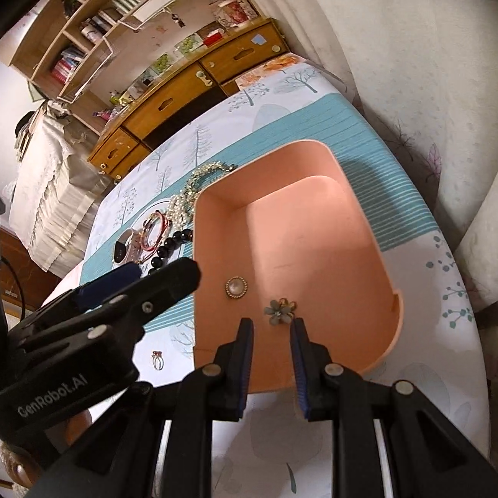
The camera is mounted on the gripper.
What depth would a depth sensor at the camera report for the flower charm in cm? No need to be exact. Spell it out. seventeen centimetres
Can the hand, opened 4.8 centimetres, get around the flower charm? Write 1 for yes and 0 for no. 1
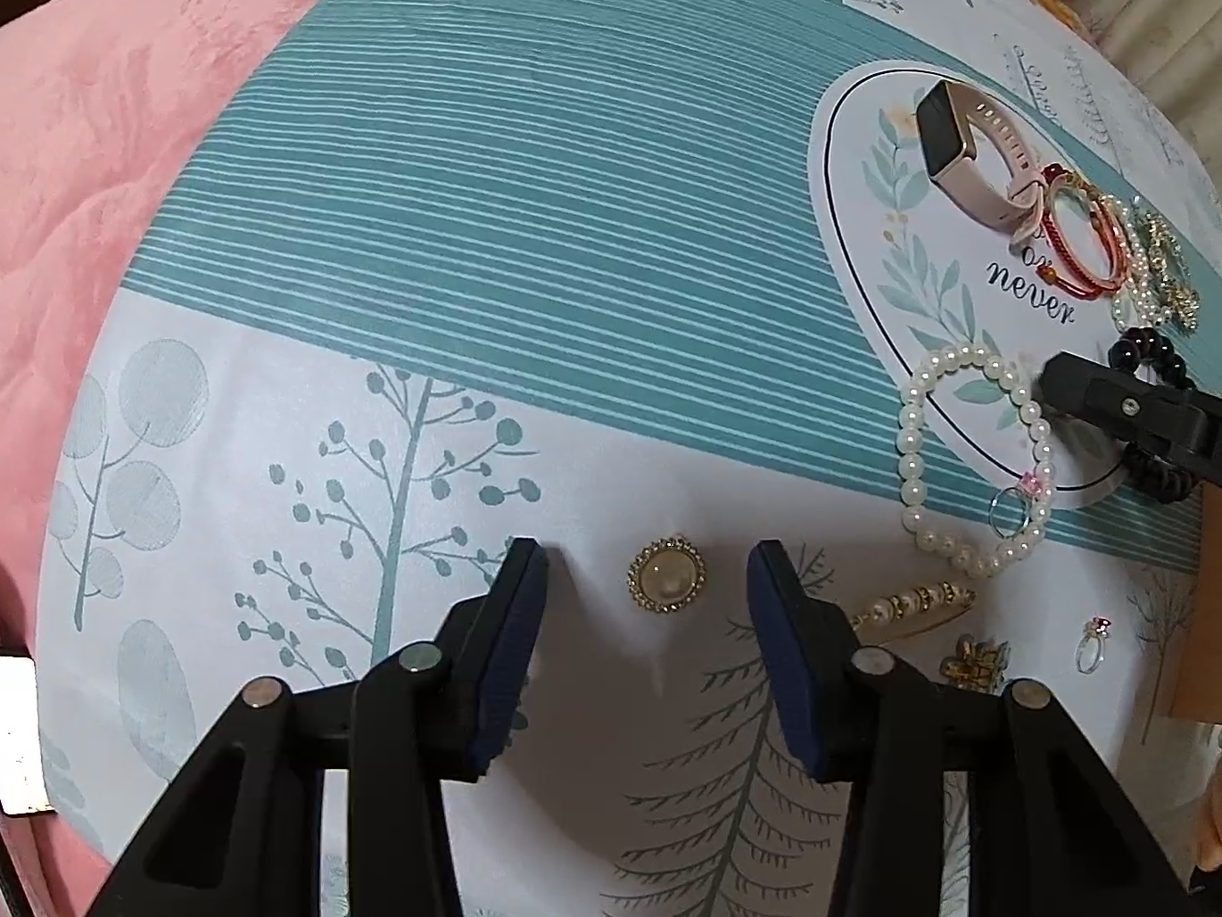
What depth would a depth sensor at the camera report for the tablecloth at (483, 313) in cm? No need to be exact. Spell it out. fourteen centimetres
